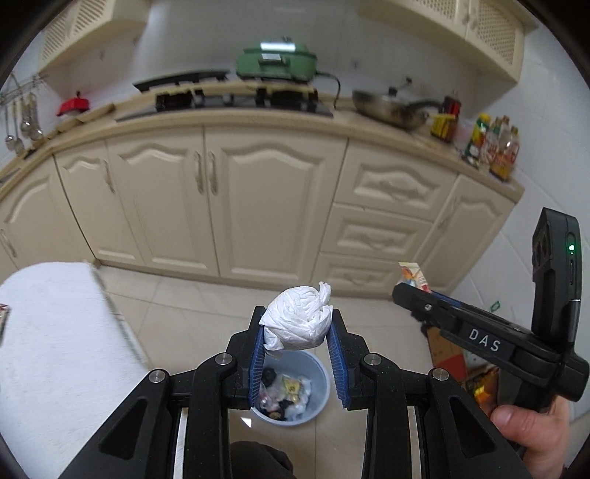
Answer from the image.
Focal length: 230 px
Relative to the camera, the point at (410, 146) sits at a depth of 0.646 metres.
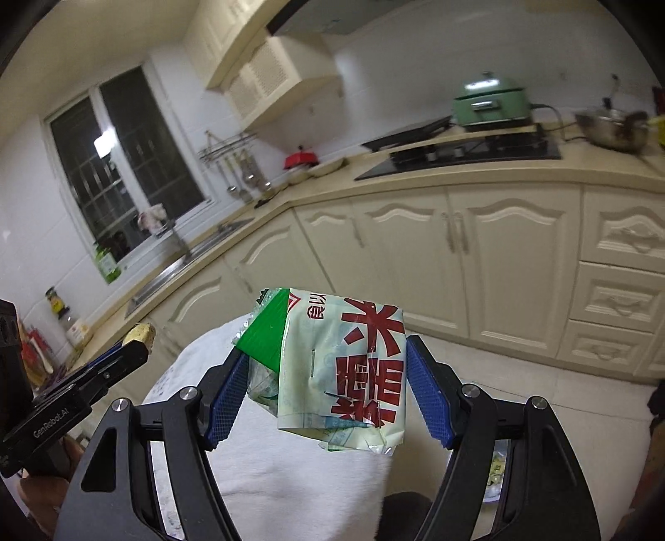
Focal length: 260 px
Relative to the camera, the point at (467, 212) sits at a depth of 0.654 metres.
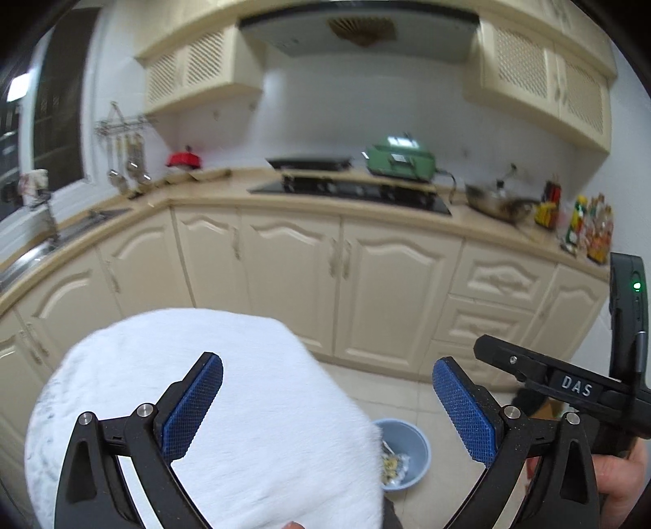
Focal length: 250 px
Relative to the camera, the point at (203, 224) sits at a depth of 1.028 metres.
